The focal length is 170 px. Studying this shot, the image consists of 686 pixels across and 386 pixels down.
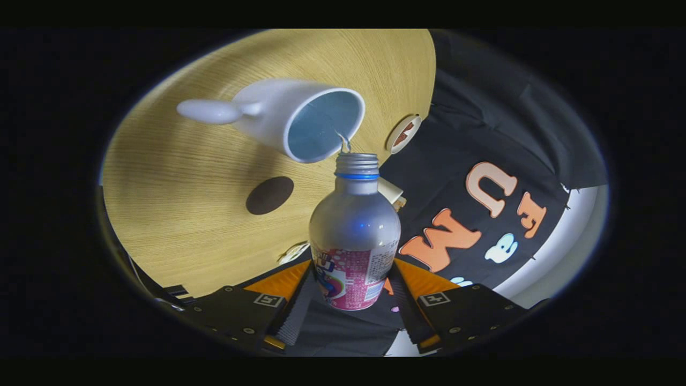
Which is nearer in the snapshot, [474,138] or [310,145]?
[310,145]

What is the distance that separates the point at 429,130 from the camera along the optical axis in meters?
0.767

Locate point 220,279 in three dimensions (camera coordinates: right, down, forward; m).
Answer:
(-0.303, 0.228, 0.272)

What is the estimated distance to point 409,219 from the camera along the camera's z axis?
2.537 ft

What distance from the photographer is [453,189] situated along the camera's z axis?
0.727 metres

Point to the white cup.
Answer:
(300, 121)

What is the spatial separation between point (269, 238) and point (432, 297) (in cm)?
38.5

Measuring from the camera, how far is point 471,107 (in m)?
0.635

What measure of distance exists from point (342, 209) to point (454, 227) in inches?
32.27

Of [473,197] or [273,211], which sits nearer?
[273,211]

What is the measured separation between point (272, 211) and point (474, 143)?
3.227 ft

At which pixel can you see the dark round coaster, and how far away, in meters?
(270, 195), 0.285 meters

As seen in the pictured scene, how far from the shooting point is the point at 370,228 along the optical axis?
0.331 ft

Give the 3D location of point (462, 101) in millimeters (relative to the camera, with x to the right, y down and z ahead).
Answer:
(635, -602, 642)

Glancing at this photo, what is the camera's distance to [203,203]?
0.555 feet

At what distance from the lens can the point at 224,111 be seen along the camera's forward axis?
0.062m

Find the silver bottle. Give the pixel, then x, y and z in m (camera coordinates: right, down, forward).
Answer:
(354, 235), at (0.004, 0.027, 0.100)

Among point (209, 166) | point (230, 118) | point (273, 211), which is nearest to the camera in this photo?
point (230, 118)

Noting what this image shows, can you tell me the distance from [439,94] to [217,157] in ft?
3.477

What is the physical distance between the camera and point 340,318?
2.335ft
